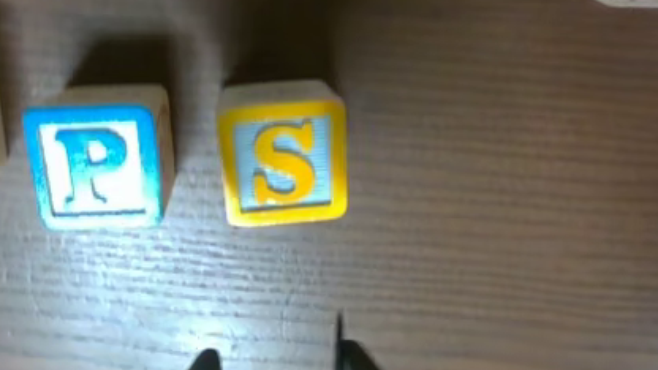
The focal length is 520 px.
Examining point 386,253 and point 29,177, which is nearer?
point 29,177

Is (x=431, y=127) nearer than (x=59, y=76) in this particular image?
No

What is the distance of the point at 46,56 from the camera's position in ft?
0.431

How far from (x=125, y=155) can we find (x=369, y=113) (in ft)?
0.234

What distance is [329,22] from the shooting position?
0.142 metres

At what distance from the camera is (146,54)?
0.447 ft

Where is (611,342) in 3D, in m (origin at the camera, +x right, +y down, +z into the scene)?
(0.102, 0.058, 0.197)

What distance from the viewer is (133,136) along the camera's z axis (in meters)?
0.113

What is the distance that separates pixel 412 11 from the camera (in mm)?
145

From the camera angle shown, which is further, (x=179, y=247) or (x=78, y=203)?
(x=179, y=247)

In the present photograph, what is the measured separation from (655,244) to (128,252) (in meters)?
0.175

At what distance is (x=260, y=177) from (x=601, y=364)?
157mm

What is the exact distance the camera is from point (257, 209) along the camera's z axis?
12.4cm

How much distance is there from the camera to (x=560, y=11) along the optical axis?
0.152 meters

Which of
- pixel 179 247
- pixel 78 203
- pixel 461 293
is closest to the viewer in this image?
pixel 78 203

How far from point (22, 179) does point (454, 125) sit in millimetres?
129

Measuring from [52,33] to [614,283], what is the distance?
19.6 cm

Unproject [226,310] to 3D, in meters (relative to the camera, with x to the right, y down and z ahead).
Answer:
(-0.034, 0.042, 0.167)

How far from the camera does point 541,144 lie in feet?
0.543

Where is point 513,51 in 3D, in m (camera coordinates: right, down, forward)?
(0.052, -0.038, 0.154)

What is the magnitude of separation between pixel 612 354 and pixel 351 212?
0.385ft

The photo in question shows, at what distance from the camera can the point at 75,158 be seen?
11.2 centimetres

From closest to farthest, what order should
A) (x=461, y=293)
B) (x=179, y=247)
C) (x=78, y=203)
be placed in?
(x=78, y=203) < (x=179, y=247) < (x=461, y=293)
